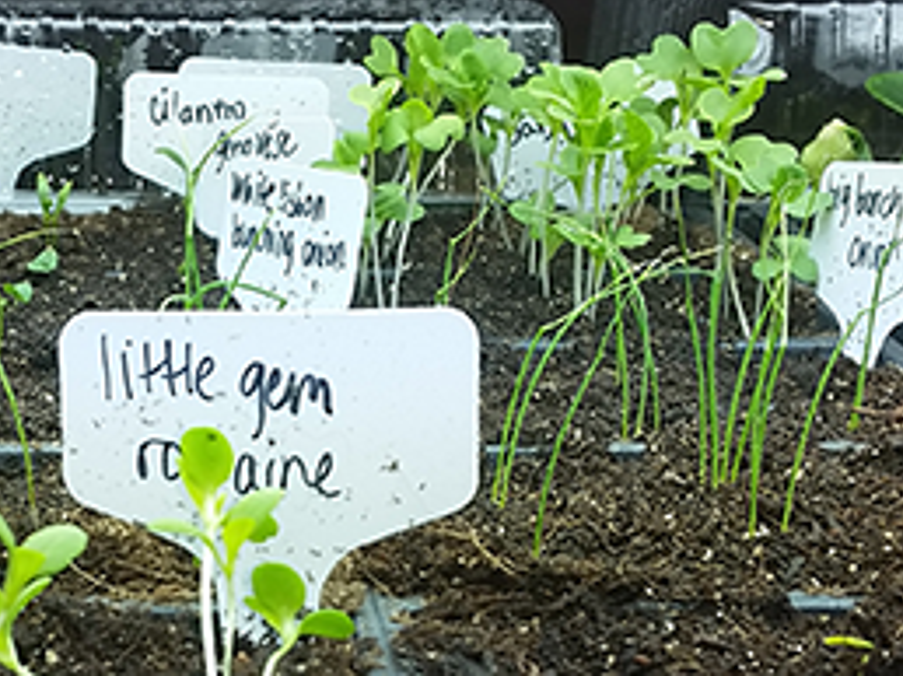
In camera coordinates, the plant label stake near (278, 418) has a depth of 31.5 cm.
